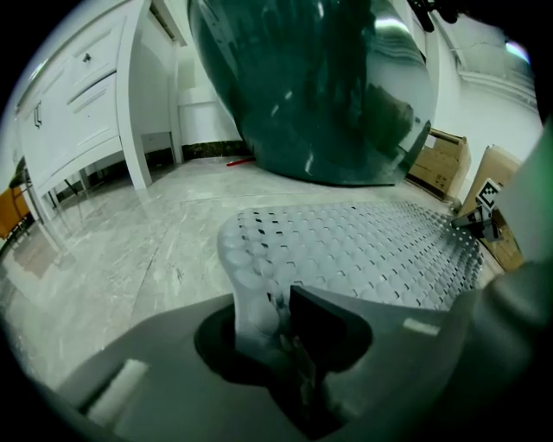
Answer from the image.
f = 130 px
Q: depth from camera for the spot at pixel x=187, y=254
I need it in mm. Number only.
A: 154
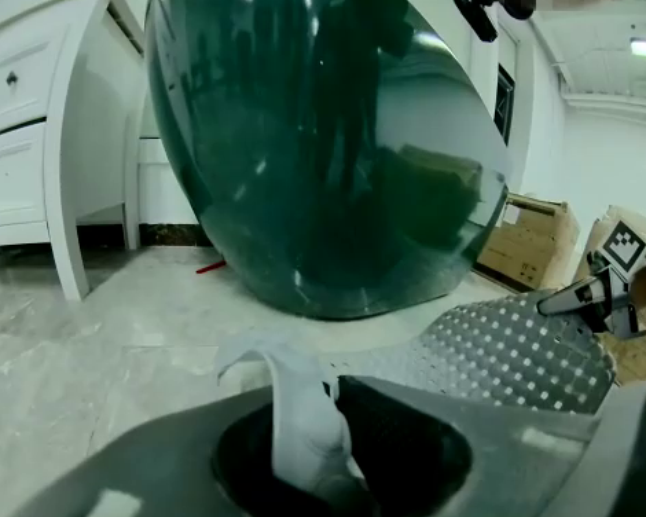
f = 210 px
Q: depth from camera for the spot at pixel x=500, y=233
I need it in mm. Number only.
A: 990
